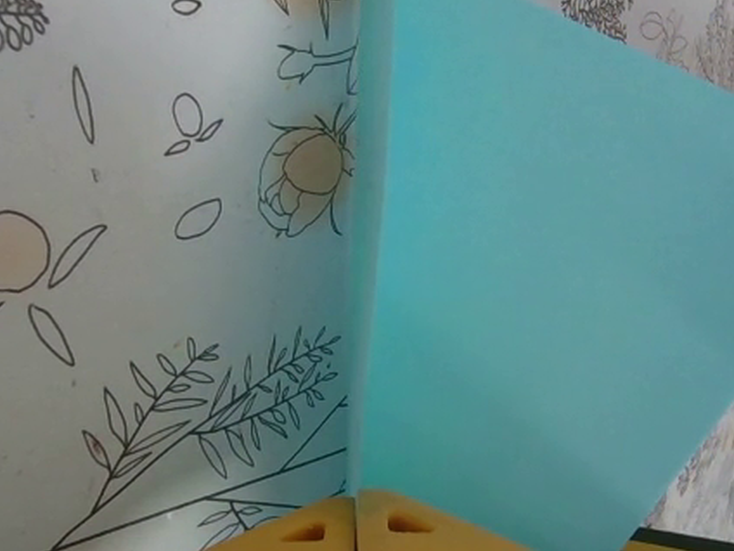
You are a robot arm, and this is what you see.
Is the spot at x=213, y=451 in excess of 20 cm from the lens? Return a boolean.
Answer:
false
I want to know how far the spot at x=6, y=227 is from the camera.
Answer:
About 7 cm from the camera.
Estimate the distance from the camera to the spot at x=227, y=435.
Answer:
I'd estimate 11 cm.
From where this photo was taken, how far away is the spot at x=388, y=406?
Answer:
Looks like 11 cm.
